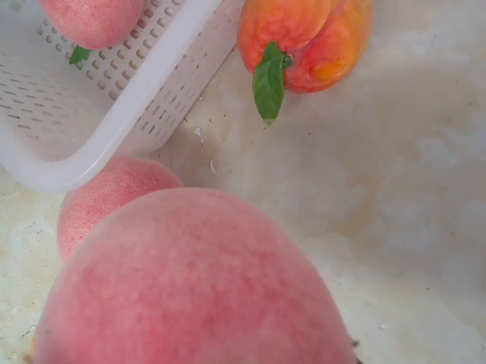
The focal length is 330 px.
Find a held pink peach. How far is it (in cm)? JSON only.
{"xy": [194, 333], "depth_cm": 6.3}
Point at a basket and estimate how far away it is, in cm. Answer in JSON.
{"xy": [93, 165], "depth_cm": 14.8}
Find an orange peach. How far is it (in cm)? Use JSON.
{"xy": [301, 23], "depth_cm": 16.6}
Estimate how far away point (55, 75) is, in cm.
26.8
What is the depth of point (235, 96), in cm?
24.0
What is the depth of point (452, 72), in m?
0.20
